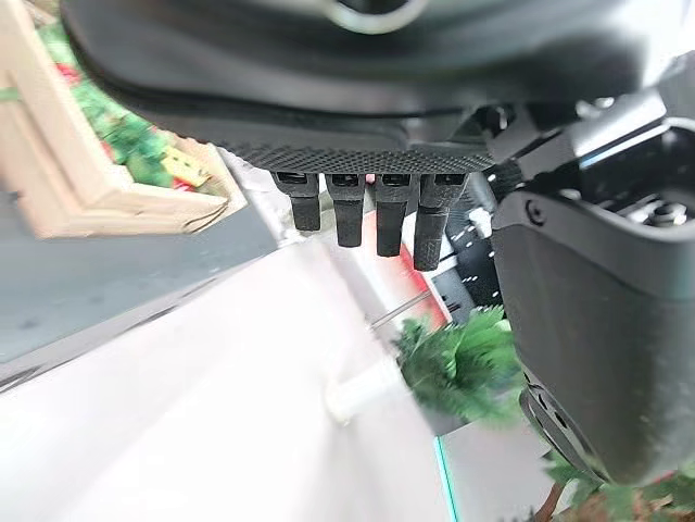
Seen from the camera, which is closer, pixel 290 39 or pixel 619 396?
pixel 290 39

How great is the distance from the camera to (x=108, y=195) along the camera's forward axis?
0.404m

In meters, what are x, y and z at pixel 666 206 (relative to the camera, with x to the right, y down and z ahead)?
(0.047, -0.010, 0.051)

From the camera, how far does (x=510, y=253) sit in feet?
0.246

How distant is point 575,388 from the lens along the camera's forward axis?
2.94 inches

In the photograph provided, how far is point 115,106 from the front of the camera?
510 millimetres

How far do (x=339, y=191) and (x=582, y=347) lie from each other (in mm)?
102

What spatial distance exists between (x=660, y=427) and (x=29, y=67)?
2.065ft

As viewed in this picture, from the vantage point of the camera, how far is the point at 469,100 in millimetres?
51

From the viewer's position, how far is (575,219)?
55 millimetres

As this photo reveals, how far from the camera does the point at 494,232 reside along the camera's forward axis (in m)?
0.078

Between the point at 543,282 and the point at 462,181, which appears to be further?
the point at 462,181

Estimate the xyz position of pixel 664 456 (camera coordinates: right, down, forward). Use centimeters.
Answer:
(6.0, 3.7, 6.6)

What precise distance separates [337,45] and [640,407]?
0.081 metres

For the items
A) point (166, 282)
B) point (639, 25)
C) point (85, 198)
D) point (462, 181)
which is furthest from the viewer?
point (166, 282)

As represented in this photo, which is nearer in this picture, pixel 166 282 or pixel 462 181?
pixel 462 181

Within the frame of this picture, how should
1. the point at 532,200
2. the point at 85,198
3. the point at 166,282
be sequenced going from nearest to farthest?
1. the point at 532,200
2. the point at 85,198
3. the point at 166,282

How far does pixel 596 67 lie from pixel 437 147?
3.3 centimetres

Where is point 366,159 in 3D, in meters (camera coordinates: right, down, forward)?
(0.000, -0.030, 0.088)

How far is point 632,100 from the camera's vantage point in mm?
48

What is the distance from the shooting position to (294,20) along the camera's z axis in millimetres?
42

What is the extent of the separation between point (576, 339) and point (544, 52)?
53 millimetres

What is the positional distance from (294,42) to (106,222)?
0.550 meters
